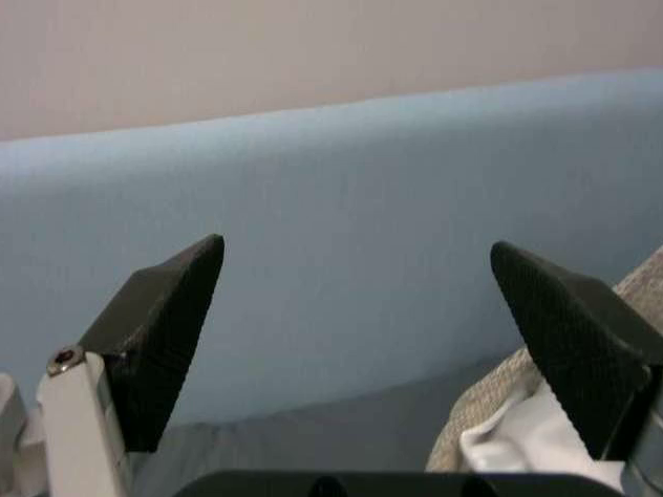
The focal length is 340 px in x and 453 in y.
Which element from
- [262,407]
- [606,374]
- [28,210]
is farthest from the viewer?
[262,407]

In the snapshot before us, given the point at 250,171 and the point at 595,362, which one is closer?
the point at 595,362

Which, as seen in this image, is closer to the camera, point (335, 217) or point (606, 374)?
point (606, 374)

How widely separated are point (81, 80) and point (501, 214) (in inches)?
28.67

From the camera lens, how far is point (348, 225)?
1.816 feet

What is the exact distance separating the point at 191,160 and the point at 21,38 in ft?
1.031

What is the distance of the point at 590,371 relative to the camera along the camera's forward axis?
85 millimetres

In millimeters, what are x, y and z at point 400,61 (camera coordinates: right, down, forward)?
(128, -263, 643)

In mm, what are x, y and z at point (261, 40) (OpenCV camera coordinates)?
(-121, -270, 589)

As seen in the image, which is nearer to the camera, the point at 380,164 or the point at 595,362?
the point at 595,362

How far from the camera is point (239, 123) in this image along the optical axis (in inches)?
21.06

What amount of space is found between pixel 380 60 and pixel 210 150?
1.106 ft

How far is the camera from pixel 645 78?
25.22 inches

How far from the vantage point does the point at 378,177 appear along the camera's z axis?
0.546 metres

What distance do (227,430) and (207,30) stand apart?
19.65 inches

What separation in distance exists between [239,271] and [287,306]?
0.090m

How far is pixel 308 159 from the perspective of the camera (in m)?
0.520

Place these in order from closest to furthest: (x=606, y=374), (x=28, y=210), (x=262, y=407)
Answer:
(x=606, y=374)
(x=28, y=210)
(x=262, y=407)

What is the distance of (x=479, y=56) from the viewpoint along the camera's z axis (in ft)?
2.185

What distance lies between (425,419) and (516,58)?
1.810 ft

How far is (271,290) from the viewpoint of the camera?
0.554 meters

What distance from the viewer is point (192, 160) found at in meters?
0.495

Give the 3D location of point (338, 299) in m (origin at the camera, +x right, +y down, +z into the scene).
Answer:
(0.011, 0.064, 0.578)
